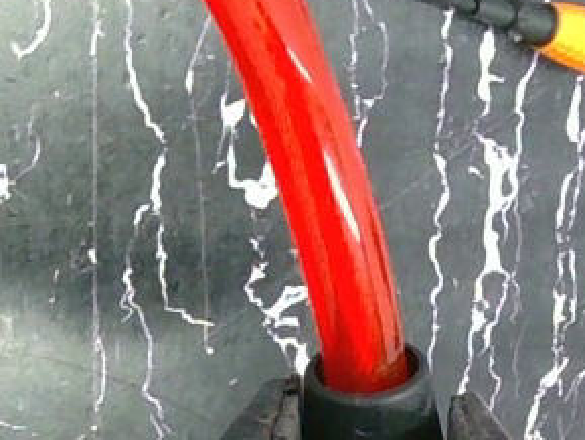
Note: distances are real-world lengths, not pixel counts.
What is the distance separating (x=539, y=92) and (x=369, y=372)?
11.99 inches

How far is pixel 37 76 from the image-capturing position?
261mm

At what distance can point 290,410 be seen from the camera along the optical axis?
12.8cm

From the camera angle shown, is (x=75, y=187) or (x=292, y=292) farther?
(x=292, y=292)

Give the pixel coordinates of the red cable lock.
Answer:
(258, 51)

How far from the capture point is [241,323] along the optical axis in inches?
12.68

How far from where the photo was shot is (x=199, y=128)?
0.968ft

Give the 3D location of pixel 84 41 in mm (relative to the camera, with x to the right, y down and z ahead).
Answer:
(-59, -51, 267)

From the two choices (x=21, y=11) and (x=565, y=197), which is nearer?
(x=21, y=11)

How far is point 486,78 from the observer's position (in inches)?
14.72

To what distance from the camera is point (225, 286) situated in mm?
315

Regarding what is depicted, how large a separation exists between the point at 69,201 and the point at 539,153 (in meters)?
0.228

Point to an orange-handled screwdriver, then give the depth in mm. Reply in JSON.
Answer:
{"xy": [498, 11], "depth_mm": 351}

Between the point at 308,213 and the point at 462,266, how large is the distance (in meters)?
0.288

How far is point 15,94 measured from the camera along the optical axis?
25.8cm

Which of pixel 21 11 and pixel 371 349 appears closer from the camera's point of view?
pixel 371 349

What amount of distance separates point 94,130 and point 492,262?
0.206 m

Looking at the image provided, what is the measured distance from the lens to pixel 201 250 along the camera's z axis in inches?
12.01

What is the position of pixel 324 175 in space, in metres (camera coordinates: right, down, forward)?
(0.004, -0.005, 0.111)
